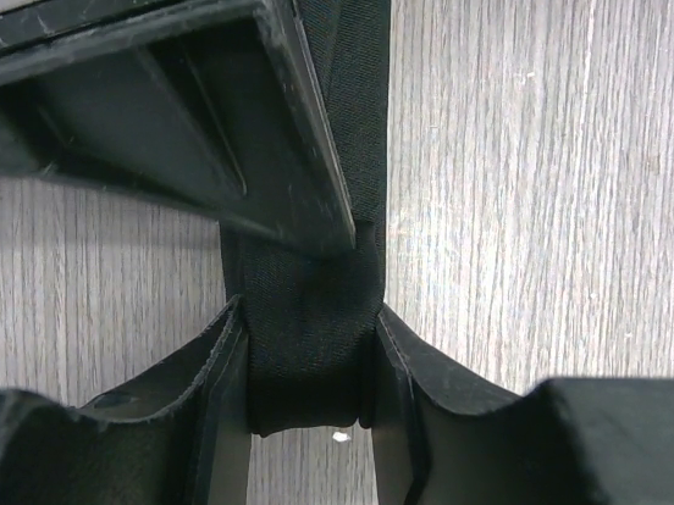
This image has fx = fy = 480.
Give an estimate of the distance between the point at (x=307, y=434) and the point at (x=171, y=12). (Unit: centimeters)

13.2 cm.

what depth is the point at (x=363, y=281) at
(Unit: centimeters)

13.4 cm.

What is the distance between the camera and the point at (x=171, y=12)? (Unit: centimeters)

7.0 cm.

How far is it from the point at (x=641, y=38) over to the point at (x=0, y=368)? (Unit: centimeters)

23.5 cm.

Does the point at (x=307, y=434) sit beyond the 9 cm mark from the camera? Yes or no?

Yes.

Quick one: depth of the point at (x=376, y=277)? (Unit: centimeters)

13.5 cm.

how far is the point at (x=376, y=277) from the point at (x=476, y=321) in real life
(Unit: centimeters)

4.6 cm.

How far is the point at (x=0, y=368) from me, looking through this camera? (Unit: centimeters)

15.0 cm.

